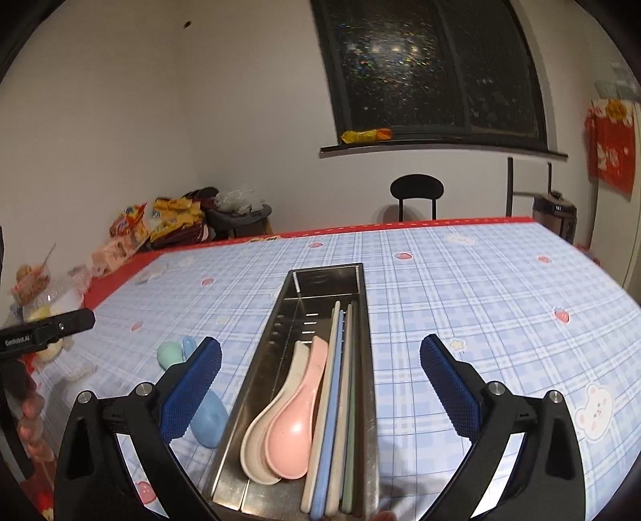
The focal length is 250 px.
What's the range from the camera to pixel 347,206?
Roughly 127.0 centimeters.
At what distance from the camera does pixel 138,377 appear?
Depth: 22.0 centimeters.
How much greater is the camera distance to pixel 289,168 than to pixel 277,380?
My estimate is 102.1 centimeters.
Checking: how far is pixel 241,184 from my camera right now?
It's about 129.4 centimeters away.
Need the camera-distance difference: pixel 386,173 minus pixel 365,382.
Close to 100.6 centimeters.
